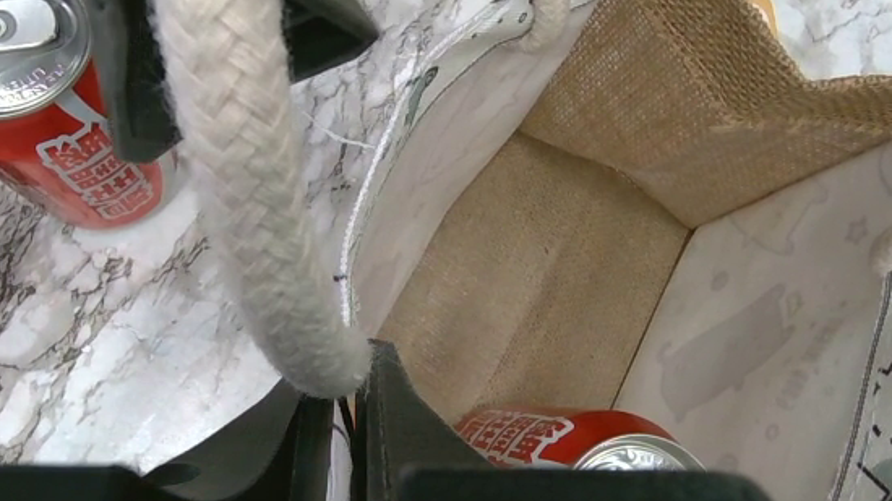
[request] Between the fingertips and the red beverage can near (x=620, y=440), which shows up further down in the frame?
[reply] the red beverage can near (x=620, y=440)
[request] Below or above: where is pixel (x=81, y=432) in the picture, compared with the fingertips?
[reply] below
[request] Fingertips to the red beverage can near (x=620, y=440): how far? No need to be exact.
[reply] 85 millimeters
